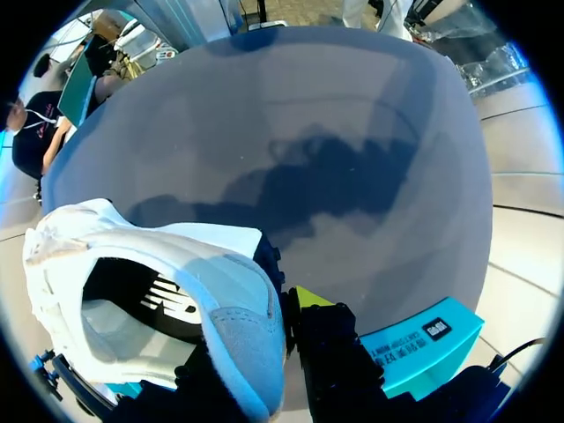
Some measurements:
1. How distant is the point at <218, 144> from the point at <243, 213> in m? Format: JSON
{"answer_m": 0.113}
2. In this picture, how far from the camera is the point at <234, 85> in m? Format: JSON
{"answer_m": 0.244}
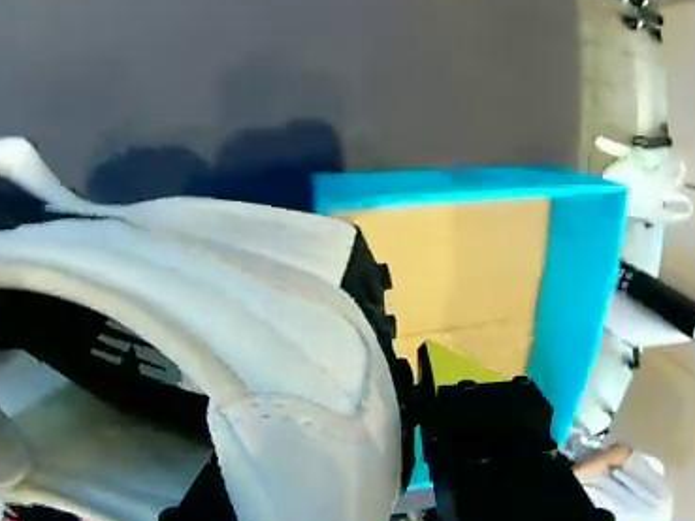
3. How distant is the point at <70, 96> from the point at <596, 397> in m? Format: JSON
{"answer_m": 2.430}
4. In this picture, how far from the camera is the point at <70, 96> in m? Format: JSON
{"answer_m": 0.350}
